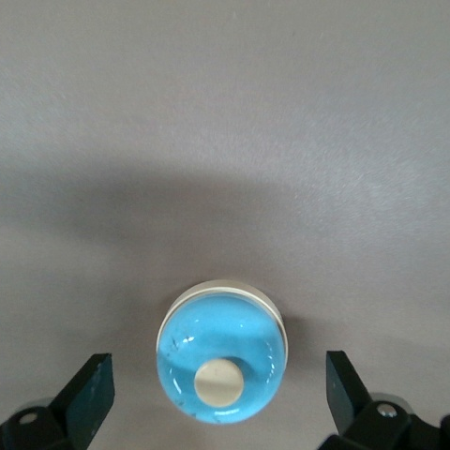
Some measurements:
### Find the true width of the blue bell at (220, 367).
5.5 cm

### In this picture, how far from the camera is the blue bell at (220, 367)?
14.3 cm

